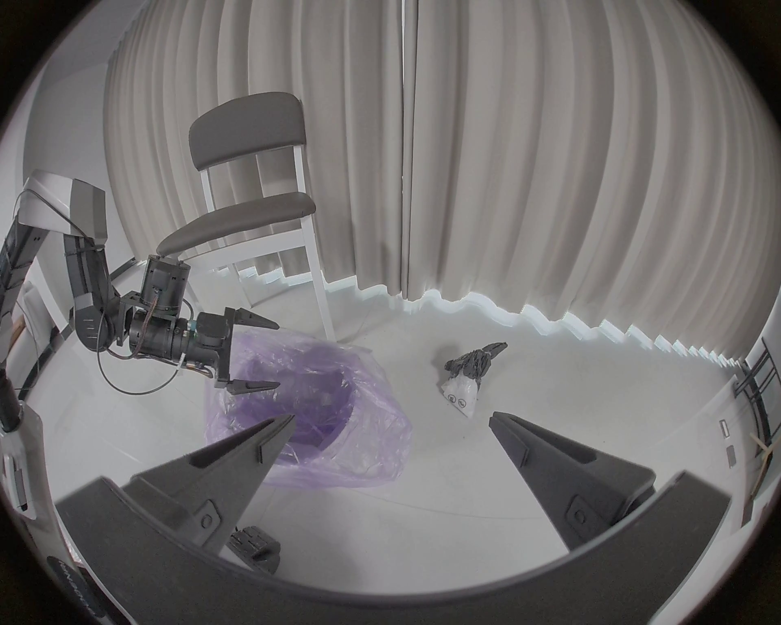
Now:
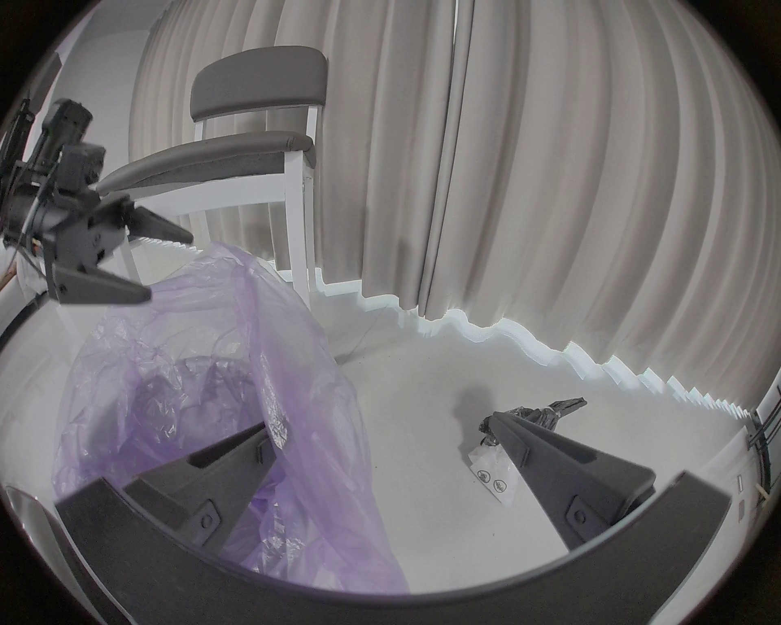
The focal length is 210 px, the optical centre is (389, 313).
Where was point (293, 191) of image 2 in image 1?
[309, 239]
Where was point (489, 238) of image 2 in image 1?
[448, 234]
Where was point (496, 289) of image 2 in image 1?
[458, 272]
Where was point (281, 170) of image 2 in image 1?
[298, 227]
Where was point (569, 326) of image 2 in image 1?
[520, 293]
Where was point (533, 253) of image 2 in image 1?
[485, 240]
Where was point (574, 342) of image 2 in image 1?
[530, 305]
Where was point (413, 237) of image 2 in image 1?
[390, 241]
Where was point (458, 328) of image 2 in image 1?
[434, 304]
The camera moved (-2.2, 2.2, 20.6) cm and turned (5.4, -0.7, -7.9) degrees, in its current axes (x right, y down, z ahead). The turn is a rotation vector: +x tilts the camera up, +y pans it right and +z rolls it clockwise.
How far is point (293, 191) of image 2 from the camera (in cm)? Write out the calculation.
Same point in image 1: (309, 239)
Lens distortion: too large to triangulate
Estimated depth: about 25.6 cm
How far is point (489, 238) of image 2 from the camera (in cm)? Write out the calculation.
Same point in image 1: (448, 234)
Lens distortion: too large to triangulate
Estimated depth: about 52.0 cm
